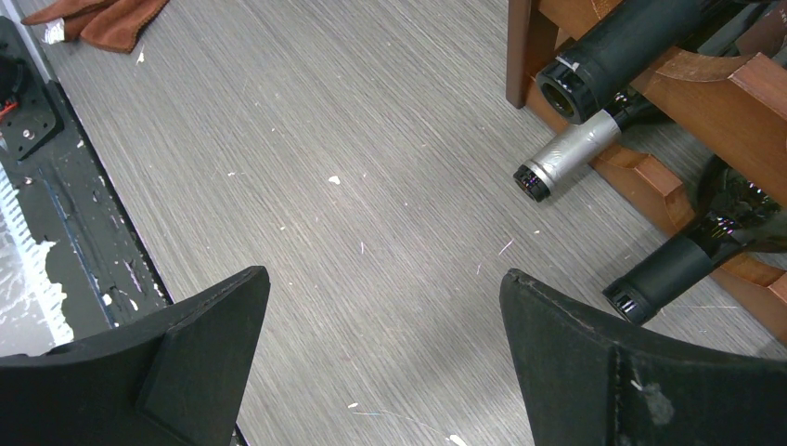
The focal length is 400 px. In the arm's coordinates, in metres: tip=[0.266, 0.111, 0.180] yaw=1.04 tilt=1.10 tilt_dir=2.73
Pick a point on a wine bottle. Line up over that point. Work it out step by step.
Wine bottle: pixel (646, 25)
Where the gripper would land: (433, 295)
Offset right in the image ≈ 0.104 m
Offset up in the image ≈ 0.096 m
Image right, in the arm's axes = (cos(yaw), sin(yaw)) = (cos(1.04), sin(1.04)) = (0.506, 0.862)
Image up, in the arm's axes = (-sin(yaw), cos(yaw)) = (-0.862, 0.506)
Move = offset right × image right + offset up × image up = 0.104 × (0.506, 0.862) + 0.096 × (-0.862, 0.506) = (-0.030, 0.138) m
New position = tip + move = (0.266, 0.111) + (-0.030, 0.138) = (0.236, 0.249) m
Distance to move = √((-0.030)² + 0.138²) = 0.141 m
Lined up before moving (within 0.02 m)? 0.141 ≥ 0.02, so no
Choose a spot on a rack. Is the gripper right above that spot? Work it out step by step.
Rack: pixel (692, 84)
Where the gripper would land: (433, 295)
Offset right in the image ≈ 0.124 m
Offset up in the image ≈ 0.077 m
Image right, in the arm's axes = (cos(yaw), sin(yaw)) = (cos(1.04), sin(1.04)) = (0.506, 0.862)
Image up, in the arm's axes = (-sin(yaw), cos(yaw)) = (-0.862, 0.506)
Move = offset right × image right + offset up × image up = 0.124 × (0.506, 0.862) + 0.077 × (-0.862, 0.506) = (-0.004, 0.146) m
New position = tip + move = (0.266, 0.111) + (-0.004, 0.146) = (0.262, 0.257) m
Distance to move = √((-0.004)² + 0.146²) = 0.146 m
Lined up (within 0.02 m)? 0.146 ≥ 0.02, so no
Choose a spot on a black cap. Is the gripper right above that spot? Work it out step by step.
Black cap: pixel (531, 185)
Where the gripper would land: (433, 295)
Offset right in the image ≈ 0.072 m
Offset up in the image ≈ 0.069 m
Image right, in the arm's axes = (cos(yaw), sin(yaw)) = (cos(1.04), sin(1.04)) = (0.506, 0.862)
Image up, in the arm's axes = (-sin(yaw), cos(yaw)) = (-0.862, 0.506)
Move = offset right × image right + offset up × image up = 0.072 × (0.506, 0.862) + 0.069 × (-0.862, 0.506) = (-0.023, 0.097) m
New position = tip + move = (0.266, 0.111) + (-0.023, 0.097) = (0.243, 0.208) m
Distance to move = √((-0.023)² + 0.097²) = 0.100 m
Lined up (within 0.02 m)? 0.100 ≥ 0.02, so no
